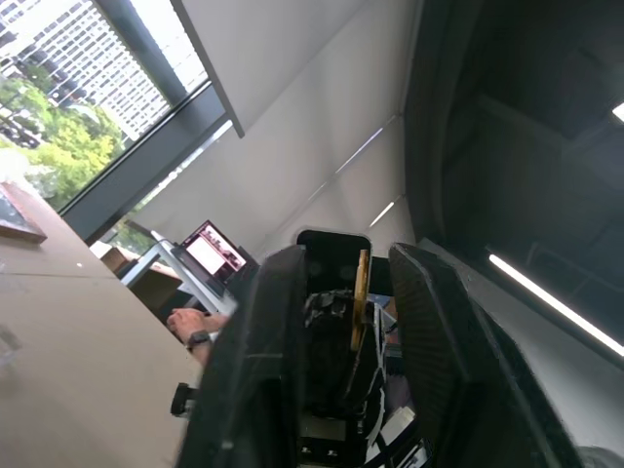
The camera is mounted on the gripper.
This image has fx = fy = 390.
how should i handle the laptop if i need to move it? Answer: hold it by its base with both hands and avoid pulling on the screen.
Which of the two, the spot at pixel column 71, row 288 or the spot @ column 359, row 296, is further from the camera? Answer: spot at pixel column 71, row 288
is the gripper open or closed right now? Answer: it's open
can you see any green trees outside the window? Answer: yes, there are green trees outside the window.
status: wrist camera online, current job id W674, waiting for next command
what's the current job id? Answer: the current job id is W674.
